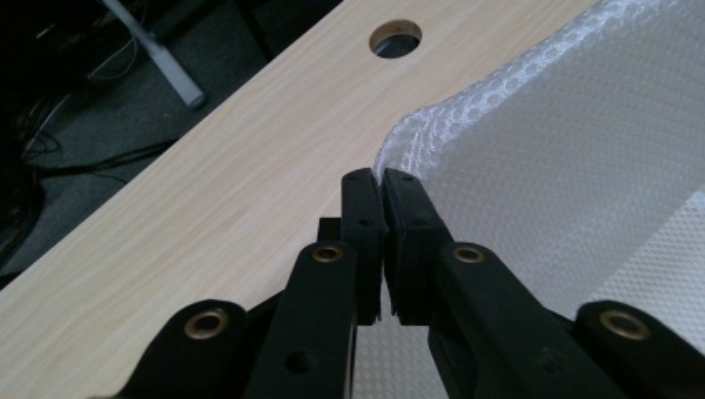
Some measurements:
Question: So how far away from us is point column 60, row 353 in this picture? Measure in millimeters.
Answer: Looks like 285 millimeters.

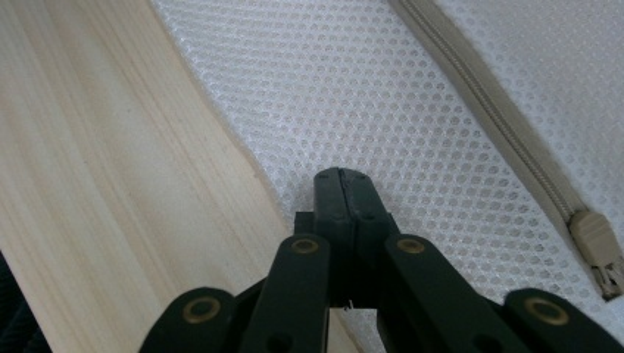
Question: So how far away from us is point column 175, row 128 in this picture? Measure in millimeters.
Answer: Looks like 121 millimeters.

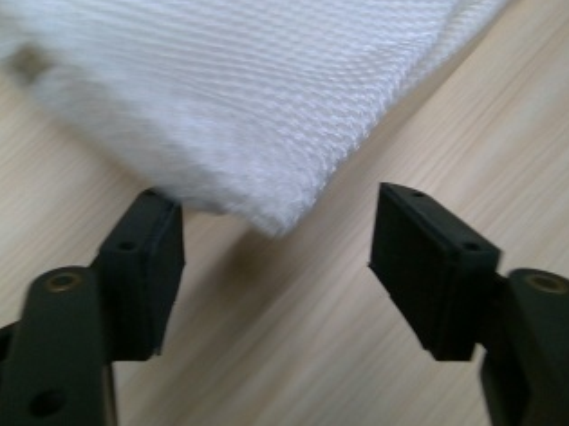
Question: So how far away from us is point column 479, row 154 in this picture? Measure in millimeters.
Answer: Looks like 161 millimeters.

